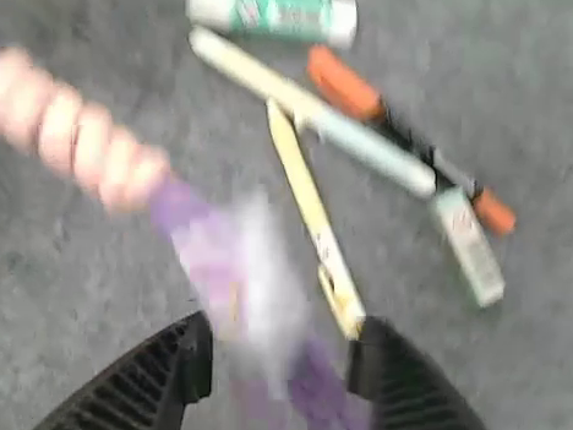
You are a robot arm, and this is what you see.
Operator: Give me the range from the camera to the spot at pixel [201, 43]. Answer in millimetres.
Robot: 272 mm
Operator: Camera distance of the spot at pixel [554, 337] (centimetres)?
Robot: 31.4 cm
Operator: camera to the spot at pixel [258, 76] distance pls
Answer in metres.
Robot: 0.273 m
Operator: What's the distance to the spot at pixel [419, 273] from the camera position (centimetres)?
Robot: 30.0 cm
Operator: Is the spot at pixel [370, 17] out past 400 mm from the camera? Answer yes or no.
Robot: no
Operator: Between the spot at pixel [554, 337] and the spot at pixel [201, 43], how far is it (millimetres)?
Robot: 243 mm
